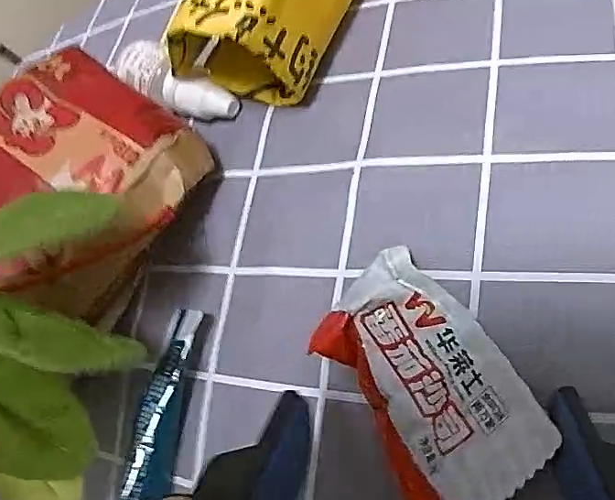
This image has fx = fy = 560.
i need the depth for the spot at [377, 309]
I need it in cm. No need to be exact.
13 centimeters.

In this picture, how far from the camera is the spot at [271, 462]? I need it in cm. No need to be exact.
10 centimeters.

What is the distance between the camera and the spot at [49, 105]? I need it in cm. No need to be exact.
18 centimeters.

